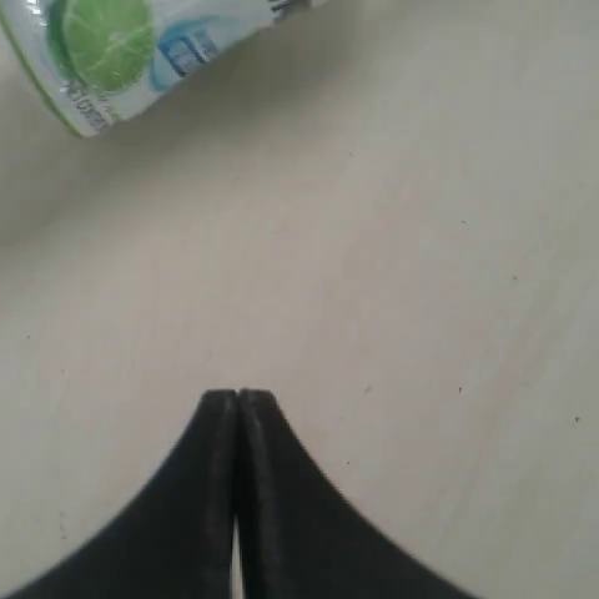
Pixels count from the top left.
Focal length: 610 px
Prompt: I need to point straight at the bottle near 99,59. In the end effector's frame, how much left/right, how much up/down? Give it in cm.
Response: Move the gripper 4.9 cm left and 6.6 cm up.

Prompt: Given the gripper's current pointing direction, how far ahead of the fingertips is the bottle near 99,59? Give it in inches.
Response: Looks like 4.9 in.

